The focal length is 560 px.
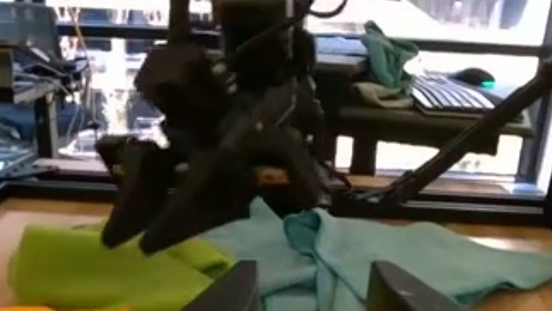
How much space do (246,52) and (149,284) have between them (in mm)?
207

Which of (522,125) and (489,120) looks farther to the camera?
(522,125)

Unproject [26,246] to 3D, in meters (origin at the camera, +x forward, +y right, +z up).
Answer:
(0.438, -0.201, -0.074)

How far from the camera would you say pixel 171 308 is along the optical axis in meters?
0.439

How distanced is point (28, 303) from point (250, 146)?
0.234 metres

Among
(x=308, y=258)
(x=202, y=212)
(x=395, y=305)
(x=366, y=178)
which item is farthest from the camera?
(x=366, y=178)

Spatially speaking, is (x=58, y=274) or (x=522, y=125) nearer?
(x=58, y=274)

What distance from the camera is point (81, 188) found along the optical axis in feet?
2.407

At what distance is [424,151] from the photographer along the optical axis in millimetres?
1040

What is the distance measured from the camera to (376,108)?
3.470 ft

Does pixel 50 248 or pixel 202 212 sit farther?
pixel 50 248

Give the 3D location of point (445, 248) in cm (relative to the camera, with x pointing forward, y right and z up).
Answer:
(57.3, 17.6, -9.7)

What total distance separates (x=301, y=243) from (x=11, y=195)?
411 millimetres

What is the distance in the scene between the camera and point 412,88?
1.148m

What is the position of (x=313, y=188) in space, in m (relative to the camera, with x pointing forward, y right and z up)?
(0.371, 0.025, -0.023)

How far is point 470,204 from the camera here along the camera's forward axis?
29.07 inches

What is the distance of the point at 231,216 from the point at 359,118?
0.702 m

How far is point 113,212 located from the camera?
1.247 ft

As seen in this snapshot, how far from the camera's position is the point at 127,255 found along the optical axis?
1.539 feet

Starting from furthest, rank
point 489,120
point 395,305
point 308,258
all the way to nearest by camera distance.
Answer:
point 489,120, point 308,258, point 395,305

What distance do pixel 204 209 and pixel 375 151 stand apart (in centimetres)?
74.0

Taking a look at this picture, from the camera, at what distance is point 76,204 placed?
718 mm

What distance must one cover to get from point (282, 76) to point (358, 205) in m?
0.319
